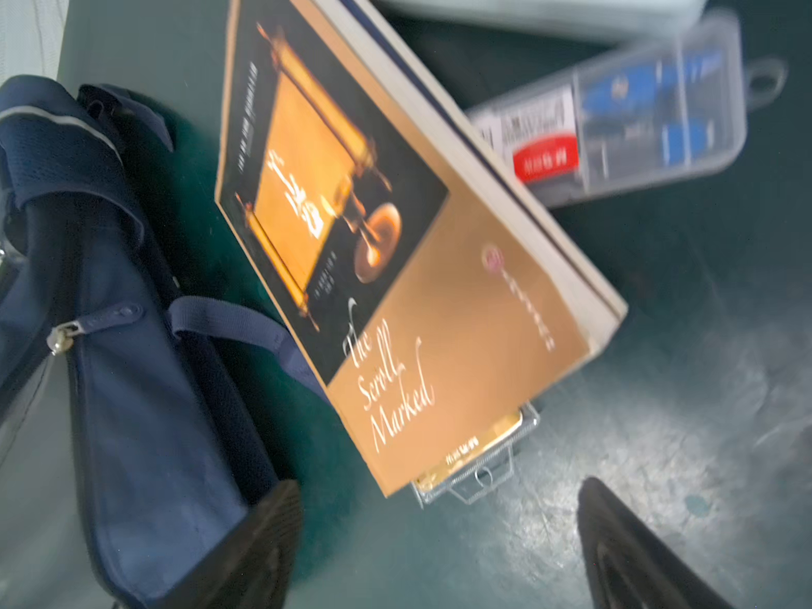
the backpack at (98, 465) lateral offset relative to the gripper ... 19.2 centimetres left.
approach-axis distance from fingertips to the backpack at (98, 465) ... 8.1 centimetres.
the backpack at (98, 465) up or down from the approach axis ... Down.
